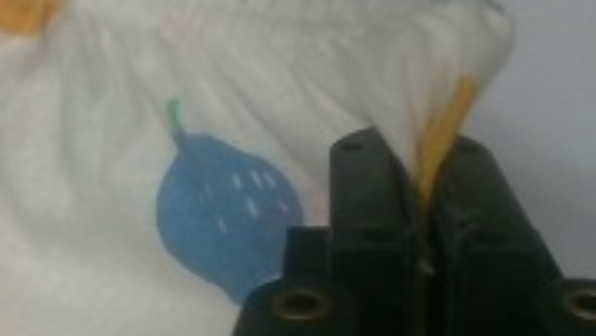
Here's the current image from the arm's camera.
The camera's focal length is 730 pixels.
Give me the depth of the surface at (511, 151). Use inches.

7.9 in

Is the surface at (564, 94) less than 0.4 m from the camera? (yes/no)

Yes

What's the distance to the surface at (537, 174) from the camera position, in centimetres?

19.7 cm

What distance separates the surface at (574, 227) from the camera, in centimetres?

18.9 cm

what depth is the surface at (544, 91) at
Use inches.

8.2 in

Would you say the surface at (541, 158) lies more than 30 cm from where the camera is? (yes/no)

No

